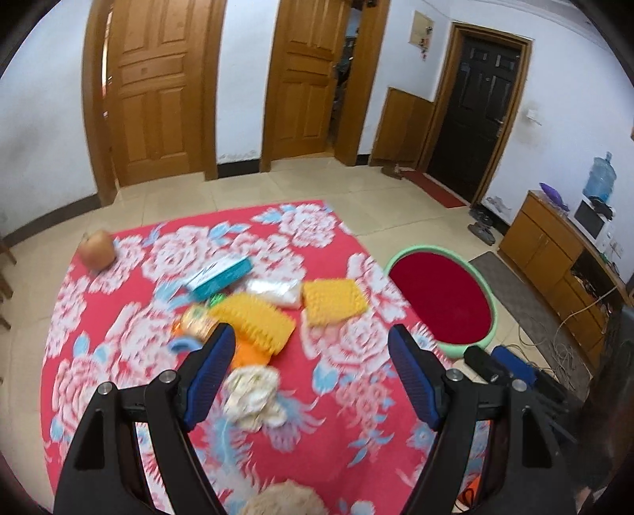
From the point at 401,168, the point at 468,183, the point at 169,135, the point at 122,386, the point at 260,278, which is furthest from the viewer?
the point at 401,168

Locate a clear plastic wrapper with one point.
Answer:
[274,291]

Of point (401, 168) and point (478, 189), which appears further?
point (401, 168)

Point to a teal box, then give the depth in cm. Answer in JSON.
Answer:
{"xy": [220, 275], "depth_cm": 28.3}

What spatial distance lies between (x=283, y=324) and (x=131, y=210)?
168.3 centimetres

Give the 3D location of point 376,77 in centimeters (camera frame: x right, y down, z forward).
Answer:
(56.1, -166.5, 168.0)

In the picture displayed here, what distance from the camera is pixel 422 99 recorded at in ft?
6.470

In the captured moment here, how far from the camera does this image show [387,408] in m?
0.223

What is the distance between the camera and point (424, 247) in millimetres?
463

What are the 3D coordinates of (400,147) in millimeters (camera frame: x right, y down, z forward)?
(947, -1268, 2357)

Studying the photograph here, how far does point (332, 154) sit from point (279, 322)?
2542 mm

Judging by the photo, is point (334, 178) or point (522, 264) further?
point (334, 178)

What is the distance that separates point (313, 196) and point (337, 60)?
1.507 m

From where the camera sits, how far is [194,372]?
7.5 centimetres

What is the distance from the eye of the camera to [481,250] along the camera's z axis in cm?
155.8

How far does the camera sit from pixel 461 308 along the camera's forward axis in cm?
46.9

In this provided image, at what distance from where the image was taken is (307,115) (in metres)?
2.043

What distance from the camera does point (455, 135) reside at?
2.135 meters

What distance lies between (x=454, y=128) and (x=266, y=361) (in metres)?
2.961

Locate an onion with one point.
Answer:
(96, 250)
